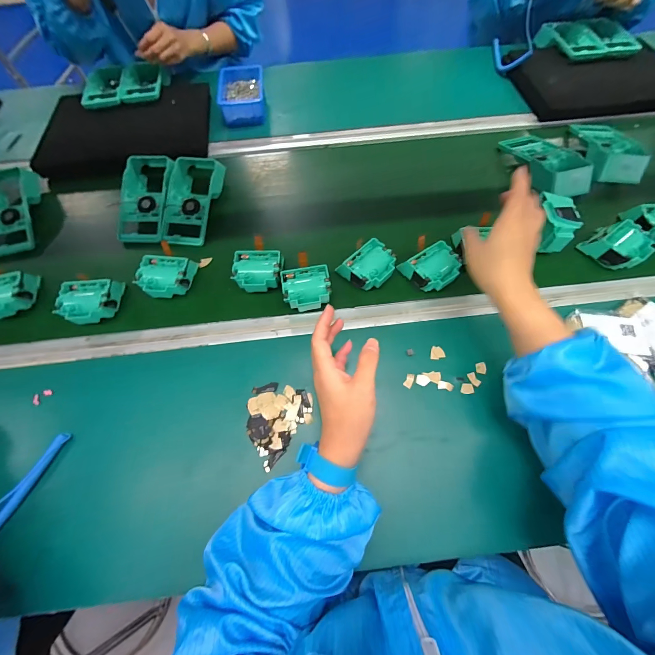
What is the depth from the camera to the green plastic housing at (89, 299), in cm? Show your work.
Opposite edges: (54, 302), (121, 302)
Actual size across the line of sight: about 10.7 cm
Size in the image = 121 - 54 = 67 px
Focal length: about 300 px
Depth = focal length * actual size / size in the image = 300 * 10.7 / 67 = 47.9 cm
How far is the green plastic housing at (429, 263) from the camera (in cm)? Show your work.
Opposite edges: (408, 280), (454, 251)
Actual size across the line of sight: about 8.9 cm
Size in the image = sqrt((454 - 408)^2 + (280 - 251)^2) = 54 px
Depth = focal length * actual size / size in the image = 300 * 8.9 / 54 = 49.4 cm
